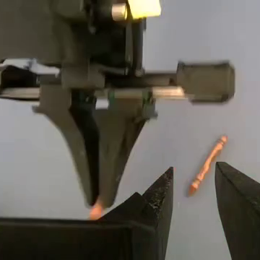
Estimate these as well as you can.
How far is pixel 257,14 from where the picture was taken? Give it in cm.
Looks like 39.2 cm.
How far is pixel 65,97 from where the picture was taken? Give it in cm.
Looks like 15.9 cm.
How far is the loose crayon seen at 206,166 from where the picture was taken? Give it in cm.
Looks like 27.1 cm.
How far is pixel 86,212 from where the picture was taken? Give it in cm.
Looks like 28.0 cm.
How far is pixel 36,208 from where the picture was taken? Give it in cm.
Looks like 29.4 cm.
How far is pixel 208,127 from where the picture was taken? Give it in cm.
Looks like 30.4 cm.
